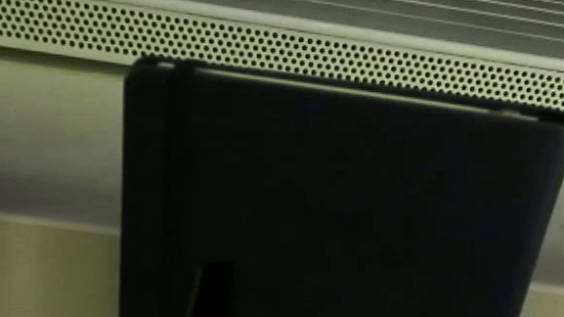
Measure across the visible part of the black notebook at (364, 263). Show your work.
True size ≈ 13.8 cm
Edge pixels: (122, 232), (528, 284)
Size in the image = √((528 − 122)² + (284 − 232)²) = 409 px
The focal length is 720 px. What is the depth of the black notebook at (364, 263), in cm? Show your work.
Depth = focal length × true size / size in the image = 720 × 13.8 / 409 = 24.3 cm
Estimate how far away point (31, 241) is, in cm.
26.1
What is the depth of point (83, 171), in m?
0.300
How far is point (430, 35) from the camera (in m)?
0.423
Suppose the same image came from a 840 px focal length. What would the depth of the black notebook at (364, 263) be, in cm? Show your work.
Depth = focal length × true size / size in the image = 840 × 13.8 / 409 = 28.3 cm
